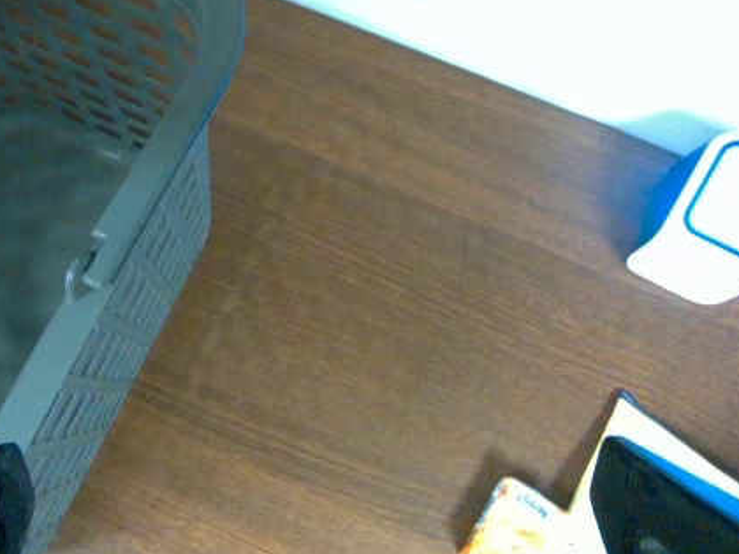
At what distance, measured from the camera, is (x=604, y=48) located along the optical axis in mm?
518

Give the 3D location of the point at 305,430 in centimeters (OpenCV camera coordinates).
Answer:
(-5.6, 13.1, 48.6)

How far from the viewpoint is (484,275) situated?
1.779 ft

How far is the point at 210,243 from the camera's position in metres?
0.515

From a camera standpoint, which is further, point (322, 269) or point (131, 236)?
point (322, 269)

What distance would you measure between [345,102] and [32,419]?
440 millimetres

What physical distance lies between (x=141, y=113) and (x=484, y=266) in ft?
1.078

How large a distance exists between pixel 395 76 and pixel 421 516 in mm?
416

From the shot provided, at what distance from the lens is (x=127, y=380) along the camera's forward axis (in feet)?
1.380

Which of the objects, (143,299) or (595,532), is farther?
(595,532)

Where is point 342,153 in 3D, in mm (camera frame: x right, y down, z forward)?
(-28, -120, 555)

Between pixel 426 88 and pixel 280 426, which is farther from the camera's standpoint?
pixel 426 88

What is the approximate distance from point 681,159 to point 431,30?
0.875 ft

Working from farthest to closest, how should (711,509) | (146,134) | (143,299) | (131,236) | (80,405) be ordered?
1. (146,134)
2. (143,299)
3. (80,405)
4. (131,236)
5. (711,509)

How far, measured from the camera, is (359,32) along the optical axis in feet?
1.940

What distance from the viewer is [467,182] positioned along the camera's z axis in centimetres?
56.4

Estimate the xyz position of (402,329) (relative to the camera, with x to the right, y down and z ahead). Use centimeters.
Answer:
(2.8, 4.7, 51.9)

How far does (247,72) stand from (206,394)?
31.9cm

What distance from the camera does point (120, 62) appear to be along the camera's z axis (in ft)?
1.229

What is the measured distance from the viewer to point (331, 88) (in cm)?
57.1

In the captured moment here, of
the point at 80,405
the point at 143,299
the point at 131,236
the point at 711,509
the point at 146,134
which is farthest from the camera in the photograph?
the point at 146,134

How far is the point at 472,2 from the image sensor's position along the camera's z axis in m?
0.523

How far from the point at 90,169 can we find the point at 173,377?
0.661 ft
